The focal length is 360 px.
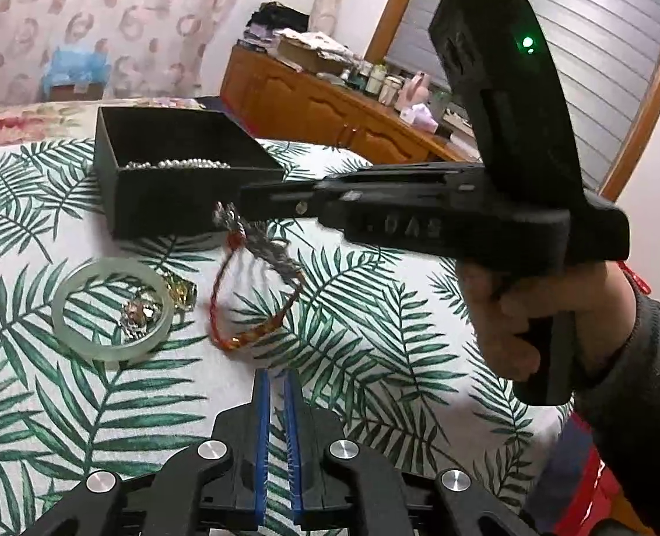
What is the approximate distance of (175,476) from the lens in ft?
0.205

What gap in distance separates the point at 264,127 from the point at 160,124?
5.759 feet

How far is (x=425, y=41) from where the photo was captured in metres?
1.661

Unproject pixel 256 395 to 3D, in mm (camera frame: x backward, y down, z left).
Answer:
(-100, 38, 21)

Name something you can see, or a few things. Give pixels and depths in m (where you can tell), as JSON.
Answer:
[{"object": "black open box", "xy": [184, 184], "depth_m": 0.217}, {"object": "red cord bracelet", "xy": [249, 301]}, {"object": "silver chain", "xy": [260, 242]}, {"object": "wooden dresser", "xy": [336, 108], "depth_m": 1.573}, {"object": "pale green jade bangle", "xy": [111, 317]}]

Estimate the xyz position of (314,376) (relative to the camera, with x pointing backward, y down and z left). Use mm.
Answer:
(-203, 63, 8)

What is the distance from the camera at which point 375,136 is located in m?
1.472

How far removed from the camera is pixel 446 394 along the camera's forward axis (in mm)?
238

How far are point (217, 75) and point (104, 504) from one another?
2477mm

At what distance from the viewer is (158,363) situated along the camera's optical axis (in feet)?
0.537

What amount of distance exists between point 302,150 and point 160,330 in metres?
0.363

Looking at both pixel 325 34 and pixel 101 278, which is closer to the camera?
pixel 101 278

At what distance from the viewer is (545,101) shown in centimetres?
9.8

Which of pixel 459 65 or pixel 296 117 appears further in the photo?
pixel 296 117

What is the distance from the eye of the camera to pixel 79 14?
118.7 centimetres

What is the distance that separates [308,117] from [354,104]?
28.4 centimetres

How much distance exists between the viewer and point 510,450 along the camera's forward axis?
0.720 ft

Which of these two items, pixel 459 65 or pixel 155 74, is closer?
pixel 459 65
